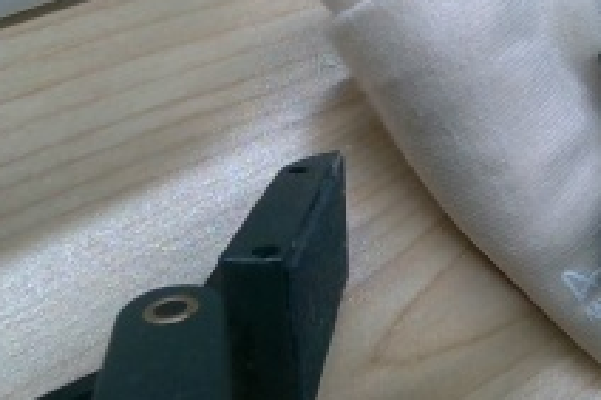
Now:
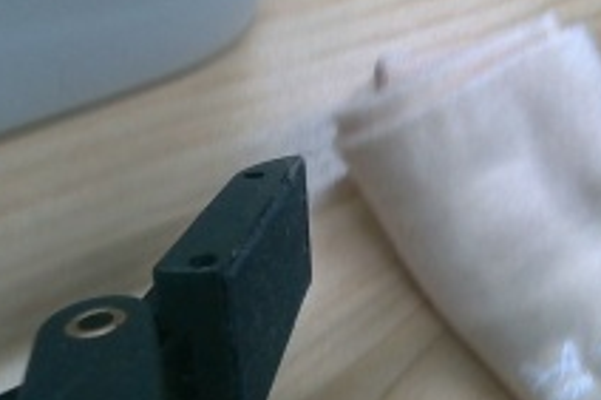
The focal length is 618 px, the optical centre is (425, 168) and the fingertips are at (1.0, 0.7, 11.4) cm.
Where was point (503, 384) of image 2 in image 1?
[538, 308]
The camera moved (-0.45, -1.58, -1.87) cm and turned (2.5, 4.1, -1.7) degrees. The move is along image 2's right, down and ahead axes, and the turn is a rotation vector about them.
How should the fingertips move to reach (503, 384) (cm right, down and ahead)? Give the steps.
In image 1: (538, 308)
Lens distortion: small
With the camera's turn undone = (538, 308) rotated by (-2.5, -4.1, 1.7) degrees = (489, 338)
Shift in y = 338 − 384 = -46 px
Pixels from centre = 338 − 168 = 170 px
Depth = (focal length × move down − pixels from centre × move ahead) ÷ shift = (618 × (-1.58) − 170 × (-1.87)) ÷ (-46) = (-976.44 − (-317.9)) ÷ (-46) = -658.54 ÷ (-46) = 14.3 cm
Right of the camera = (x − centre x) × depth ÷ focal length = (503 − 425) × 14.3 ÷ 618 = 1.8 cm
Down from the camera = (y − centre y) × depth ÷ focal length = (384 − 168) × 14.3 ÷ 618 = 5.0 cm
From the fingertips = (right, down, depth) − fingertips = (1.8, 5.0, 14.3) − (1.0, 0.7, 11.4) = (0.8, 4.3, 2.9) cm
Between the fingers? no
